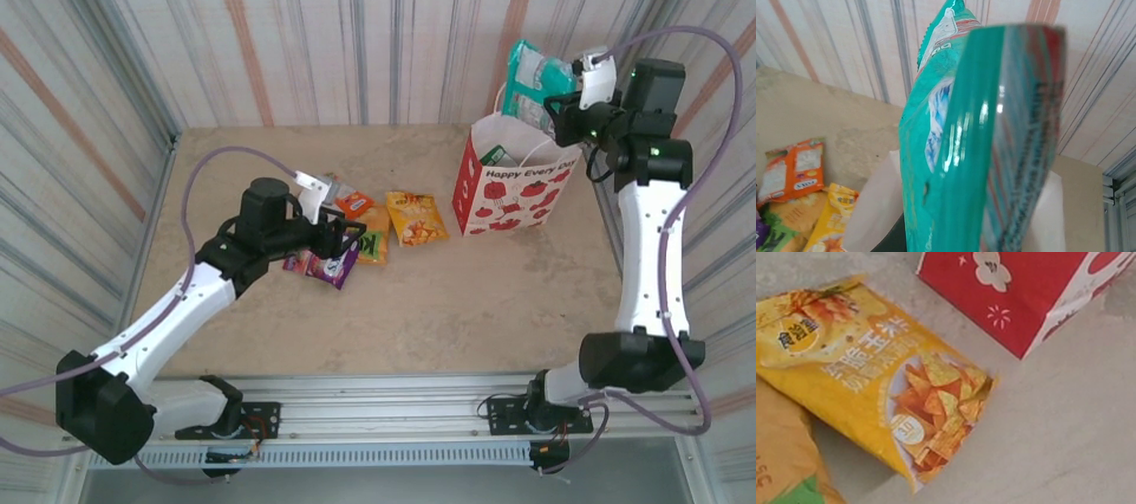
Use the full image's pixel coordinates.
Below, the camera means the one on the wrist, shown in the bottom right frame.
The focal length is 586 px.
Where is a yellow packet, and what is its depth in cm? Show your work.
Position in the image: (867, 376)
Endpoints: (770, 298), (963, 441)
Span in pixels = √((963 − 770)² + (441 − 298)²) = 240 px
Physical span ≈ 14.3 cm
Distance = focal length × physical span ÷ span in pixels = 586 × 14.3 ÷ 240 = 34.9 cm
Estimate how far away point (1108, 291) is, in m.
0.538
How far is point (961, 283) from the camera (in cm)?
43.9
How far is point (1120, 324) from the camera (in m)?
0.518
